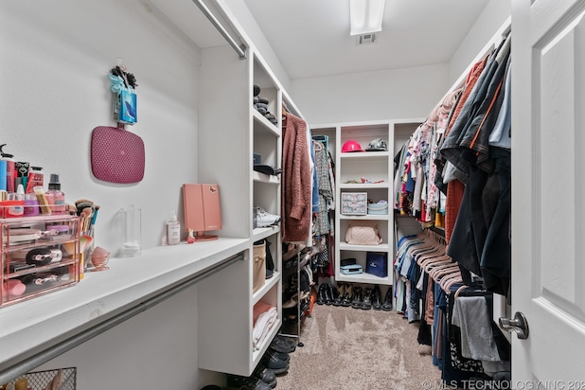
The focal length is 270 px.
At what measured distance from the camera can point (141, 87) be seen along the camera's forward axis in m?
1.08

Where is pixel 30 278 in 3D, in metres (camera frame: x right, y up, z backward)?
(-0.55, -0.18, -0.56)

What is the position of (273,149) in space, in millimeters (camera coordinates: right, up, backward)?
(-135, 321, -1852)

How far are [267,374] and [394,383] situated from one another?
798 millimetres

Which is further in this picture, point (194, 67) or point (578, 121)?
point (194, 67)

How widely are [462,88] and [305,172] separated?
3.31 ft

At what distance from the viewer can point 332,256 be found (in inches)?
123

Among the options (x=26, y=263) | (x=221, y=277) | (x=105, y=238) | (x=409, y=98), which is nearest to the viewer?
(x=26, y=263)

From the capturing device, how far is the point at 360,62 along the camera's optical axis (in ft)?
9.43

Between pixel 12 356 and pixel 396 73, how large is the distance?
346 centimetres

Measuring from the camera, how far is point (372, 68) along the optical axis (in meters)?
3.00

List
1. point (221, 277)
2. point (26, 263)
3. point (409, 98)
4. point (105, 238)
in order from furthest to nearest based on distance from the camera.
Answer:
point (409, 98), point (221, 277), point (105, 238), point (26, 263)

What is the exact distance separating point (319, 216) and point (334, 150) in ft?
3.39

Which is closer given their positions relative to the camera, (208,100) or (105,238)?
(105,238)

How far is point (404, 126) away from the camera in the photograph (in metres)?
2.96

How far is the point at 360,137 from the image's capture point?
318cm

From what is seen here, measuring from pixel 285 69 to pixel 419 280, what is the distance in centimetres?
256

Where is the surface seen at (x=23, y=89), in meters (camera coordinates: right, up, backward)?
(-0.71, 0.28, -0.70)

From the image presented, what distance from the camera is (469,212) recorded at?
0.99 metres

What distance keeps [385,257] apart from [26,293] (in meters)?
2.97

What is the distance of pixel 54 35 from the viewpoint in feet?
2.55

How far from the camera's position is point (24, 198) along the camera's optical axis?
1.99 ft

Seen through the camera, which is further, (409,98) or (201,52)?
(409,98)
